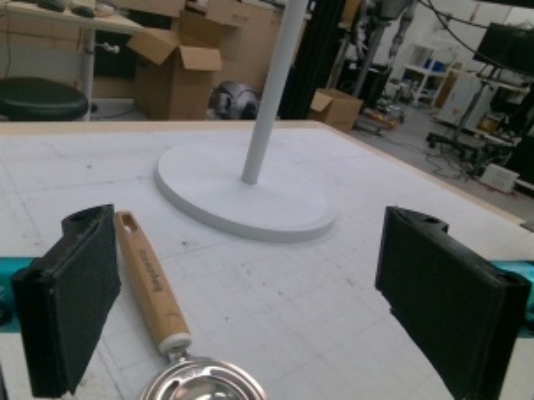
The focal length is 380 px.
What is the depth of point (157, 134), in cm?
54.3
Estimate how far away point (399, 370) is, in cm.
25.6
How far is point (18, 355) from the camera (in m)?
0.209
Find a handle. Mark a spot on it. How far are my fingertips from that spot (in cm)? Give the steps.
Where the fingertips would meet: at (244, 236), depth ≈ 11.4 cm
Handle: at (157, 303), depth ≈ 23.9 cm
Ahead = object depth − fingertip depth = 23.9 − 11.4 = 12.5 cm
Right of the fingertips ≈ -4.3 cm
Down from the fingertips ≈ 5.0 cm
Straight-line distance = √(ahead² + right² + down²) = √(12.5² + (-4.3)² + 5.0²) = 14.1 cm
